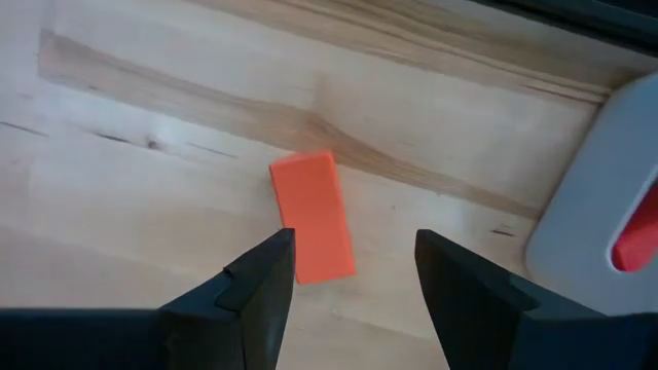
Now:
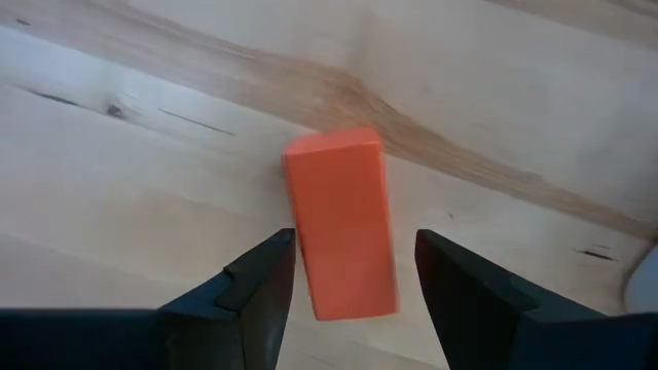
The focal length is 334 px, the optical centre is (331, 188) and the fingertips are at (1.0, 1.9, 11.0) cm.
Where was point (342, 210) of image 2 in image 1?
[311, 202]
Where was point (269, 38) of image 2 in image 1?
[258, 91]
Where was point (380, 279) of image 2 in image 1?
[340, 250]
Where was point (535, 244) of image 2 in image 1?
[458, 227]
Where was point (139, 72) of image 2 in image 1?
[171, 117]
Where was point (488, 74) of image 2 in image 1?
[409, 109]
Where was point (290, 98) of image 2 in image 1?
[274, 130]
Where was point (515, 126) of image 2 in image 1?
[432, 143]
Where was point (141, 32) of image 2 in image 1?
[173, 91]
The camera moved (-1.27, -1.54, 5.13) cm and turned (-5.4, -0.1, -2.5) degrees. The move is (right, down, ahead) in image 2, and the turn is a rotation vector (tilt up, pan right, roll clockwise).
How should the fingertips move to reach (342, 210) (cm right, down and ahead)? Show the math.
Same point in image 1: (311, 202)
Lens distortion: small
Without the rotation = (311, 202) rotated by (5.4, 0.1, 2.5) degrees = (312, 170)
Shift in y = 170 − 210 = -40 px
Pixels from centre = 170 − 188 = -18 px
Depth = (focal length × move down − pixels from centre × move ahead) ÷ shift = (334 × (-1.54) − (-18) × 5.13) ÷ (-40) = (-514.36 − (-92.34)) ÷ (-40) = -422.02 ÷ (-40) = 10.6 cm
Right of the camera = (x − centre x) × depth ÷ focal length = (342 − 331) × 10.6 ÷ 334 = 0.3 cm
Down from the camera = (y − centre y) × depth ÷ focal length = (210 − 188) × 10.6 ÷ 334 = 0.7 cm
Offset = (right, down, depth) − fingertips = (0.3, 0.7, 10.6) − (1.0, 1.9, 11.0) = (-0.7, -1.2, -0.4) cm
Is that point where the fingertips would close? maybe
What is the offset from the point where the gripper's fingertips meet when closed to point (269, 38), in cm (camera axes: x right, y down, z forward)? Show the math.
Same point in image 1: (258, 91)
Lens distortion: small
Without the rotation = (258, 91) rotated by (5.4, 0.1, 2.5) degrees = (261, 53)
Shift in y = 53 − 38 = 15 px
Pixels from centre = 53 − 188 = -135 px
Depth = (focal length × move down − pixels from centre × move ahead) ÷ shift = (334 × (-1.54) − (-135) × 5.13) ÷ 15 = (-514.36 − (-692.55)) ÷ 15 = 178.19 ÷ 15 = 11.9 cm
Right of the camera = (x − centre x) × depth ÷ focal length = (269 − 331) × 11.9 ÷ 334 = -2.2 cm
Down from the camera = (y − centre y) × depth ÷ focal length = (38 − 188) × 11.9 ÷ 334 = -5.3 cm
Offset = (right, down, depth) − fingertips = (-2.2, -5.3, 11.9) − (1.0, 1.9, 11.0) = (-3.2, -7.2, 0.9) cm
Is that point where the fingertips would close? no
